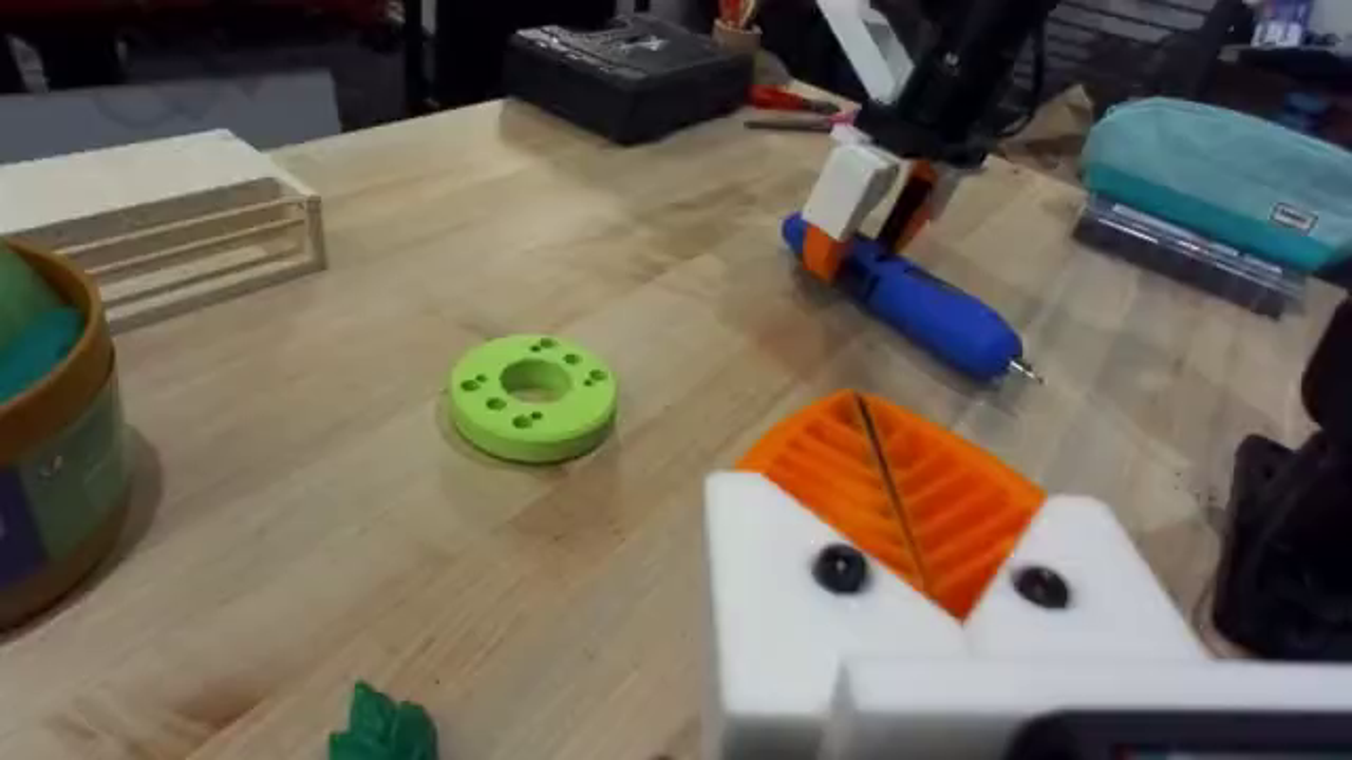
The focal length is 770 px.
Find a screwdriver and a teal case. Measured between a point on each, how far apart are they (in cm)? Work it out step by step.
Screwdriver: at (936, 315), depth ≈ 51.2 cm
Teal case: at (1194, 161), depth ≈ 70.1 cm
Gap in the image plane ≈ 34.0 cm
Depth gap = 70.1 − 51.2 = 18.9 cm
Straight-line distance = √(gap in the image plane² + depth gap²) = √(34.0² + 18.9²) = 38.9 cm
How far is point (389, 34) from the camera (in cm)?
326.9
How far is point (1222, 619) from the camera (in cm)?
38.2
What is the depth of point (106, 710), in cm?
26.4
